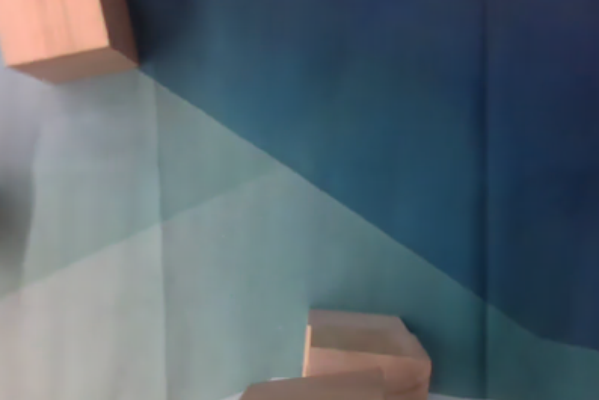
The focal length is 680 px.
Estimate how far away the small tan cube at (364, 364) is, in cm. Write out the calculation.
Actual size ≈ 5.9 cm
Opposite edges: (306, 357), (430, 373)
Apparent size = √((430 - 306)² + (373 - 357)²) = 125 px
Depth = focal length · actual size / apparent size = 680 · 5.9 / 125 = 32.1 cm
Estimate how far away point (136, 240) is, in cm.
43.4
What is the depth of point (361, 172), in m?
0.430
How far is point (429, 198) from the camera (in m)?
0.431
